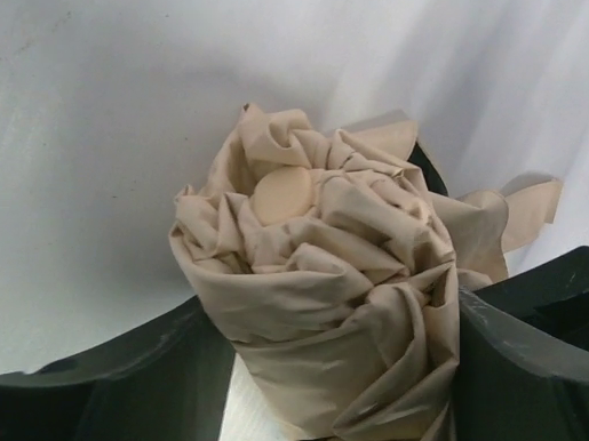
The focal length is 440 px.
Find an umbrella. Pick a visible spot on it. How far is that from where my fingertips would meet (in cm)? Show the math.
Where the fingertips would meet: pixel (325, 283), depth ≈ 14.9 cm
Umbrella: pixel (317, 249), depth ≈ 10.1 cm
Forward = object depth - fingertip depth = 10.1 - 14.9 = -4.8 cm
Right of the fingertips ≈ -0.1 cm
Down from the fingertips ≈ -1.3 cm
Total distance = √(forward² + right² + down²) = √((-4.8)² + (-0.1)² + (-1.3)²) = 5.0 cm
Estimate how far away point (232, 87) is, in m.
0.129
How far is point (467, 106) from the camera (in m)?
0.207
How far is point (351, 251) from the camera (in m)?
0.104
